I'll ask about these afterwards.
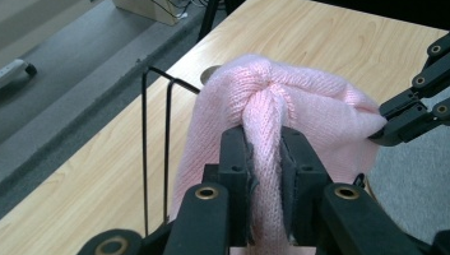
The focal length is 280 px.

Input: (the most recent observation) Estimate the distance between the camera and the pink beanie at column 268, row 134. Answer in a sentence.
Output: Relative to the camera, the pink beanie at column 268, row 134 sits at a depth of 3.7 inches.
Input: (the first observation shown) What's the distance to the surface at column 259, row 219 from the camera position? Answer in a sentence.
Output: Judging by eye, the surface at column 259, row 219 is 3.3 inches from the camera.
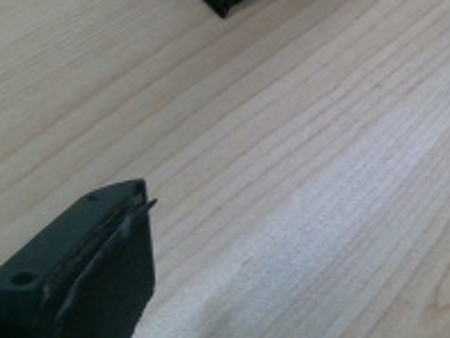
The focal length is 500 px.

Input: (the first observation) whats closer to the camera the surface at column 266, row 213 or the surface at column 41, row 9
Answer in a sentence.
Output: Comparing the surface at column 266, row 213 and the surface at column 41, row 9, the smaller distance from the camera belongs to the surface at column 266, row 213.
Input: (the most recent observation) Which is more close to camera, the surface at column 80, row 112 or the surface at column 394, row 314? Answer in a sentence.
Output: The nearer to the camera, of the surface at column 80, row 112 and the surface at column 394, row 314, is the surface at column 394, row 314.
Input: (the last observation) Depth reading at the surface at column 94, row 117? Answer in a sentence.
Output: The distance between the lens and the surface at column 94, row 117 is 7.1 inches.
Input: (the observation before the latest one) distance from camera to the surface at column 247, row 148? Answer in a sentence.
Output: The distance from the camera to the surface at column 247, row 148 is 3.7 inches.
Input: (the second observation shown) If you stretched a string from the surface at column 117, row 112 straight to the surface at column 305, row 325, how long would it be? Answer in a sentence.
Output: The actual distance between the surface at column 117, row 112 and the surface at column 305, row 325 is close to 3.8 inches.
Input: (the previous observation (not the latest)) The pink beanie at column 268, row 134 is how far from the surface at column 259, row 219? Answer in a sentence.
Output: The distance separating the surface at column 259, row 219 and the pink beanie at column 268, row 134 is roughly 1.1 inches.
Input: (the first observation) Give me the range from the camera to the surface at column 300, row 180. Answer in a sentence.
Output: The photo places the surface at column 300, row 180 at a depth of 2.9 inches.
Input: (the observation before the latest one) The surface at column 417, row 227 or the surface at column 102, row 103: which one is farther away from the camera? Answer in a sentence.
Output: For the surface at column 417, row 227 versus the surface at column 102, row 103, the deeper object is the surface at column 102, row 103.
